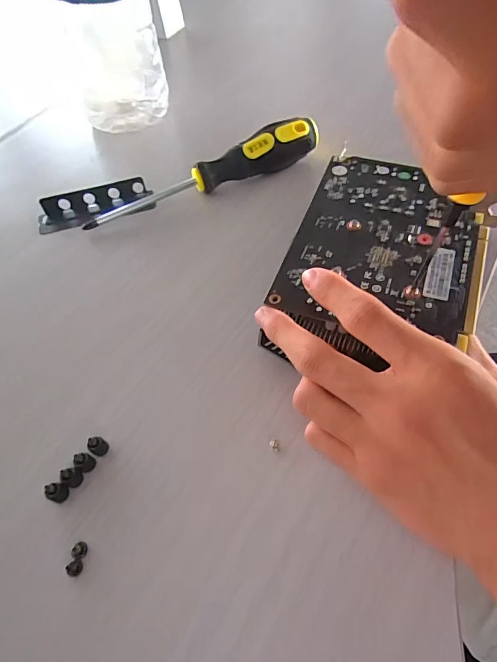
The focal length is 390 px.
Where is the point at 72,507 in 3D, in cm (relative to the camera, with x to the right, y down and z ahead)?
(-9.1, 9.2, 19.3)

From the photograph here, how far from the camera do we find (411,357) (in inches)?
6.45

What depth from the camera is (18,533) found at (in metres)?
0.187

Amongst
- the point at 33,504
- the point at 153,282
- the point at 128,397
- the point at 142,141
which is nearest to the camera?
the point at 33,504

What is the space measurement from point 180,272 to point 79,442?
13.8 cm

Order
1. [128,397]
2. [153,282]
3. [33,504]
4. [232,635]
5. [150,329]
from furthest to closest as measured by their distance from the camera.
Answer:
[153,282]
[150,329]
[128,397]
[33,504]
[232,635]

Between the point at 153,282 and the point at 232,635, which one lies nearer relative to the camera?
the point at 232,635

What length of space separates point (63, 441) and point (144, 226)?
0.180 metres

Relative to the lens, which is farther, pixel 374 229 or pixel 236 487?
pixel 374 229

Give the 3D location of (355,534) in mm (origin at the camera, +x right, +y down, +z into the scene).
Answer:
(52, 100, 176)

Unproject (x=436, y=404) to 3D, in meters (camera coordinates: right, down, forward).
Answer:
(0.077, 0.031, 0.154)

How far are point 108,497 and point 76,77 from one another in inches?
35.18

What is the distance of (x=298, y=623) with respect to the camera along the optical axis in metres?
0.160

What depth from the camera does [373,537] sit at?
0.174 metres

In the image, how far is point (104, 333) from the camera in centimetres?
26.4

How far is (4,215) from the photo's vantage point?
35.4 cm

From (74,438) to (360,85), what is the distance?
17.25 inches

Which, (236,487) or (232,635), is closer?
(232,635)

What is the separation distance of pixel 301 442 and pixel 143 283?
166mm

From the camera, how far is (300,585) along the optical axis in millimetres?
168

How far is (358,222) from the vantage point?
0.252 m

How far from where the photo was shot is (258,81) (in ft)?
1.504

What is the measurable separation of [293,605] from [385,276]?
0.583ft
